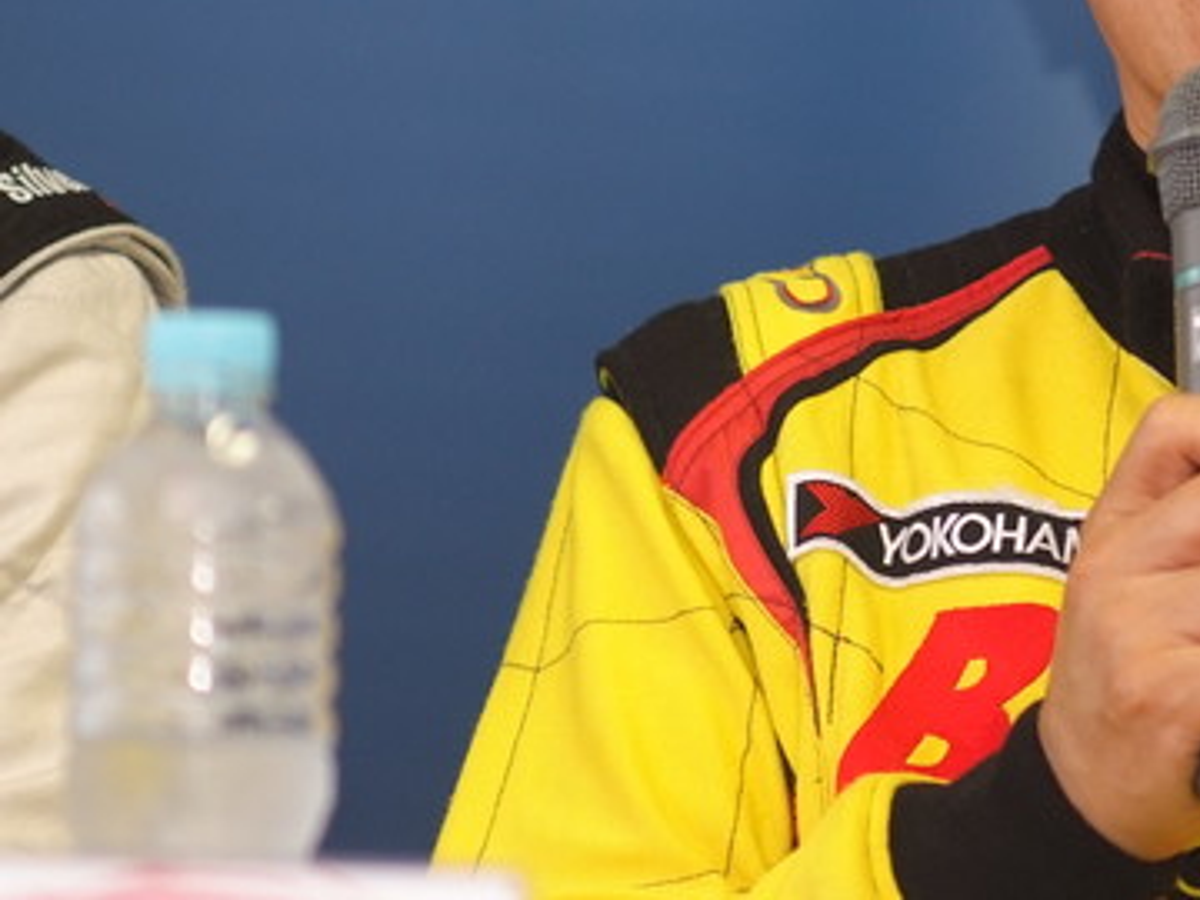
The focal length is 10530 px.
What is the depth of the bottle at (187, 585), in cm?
261.0
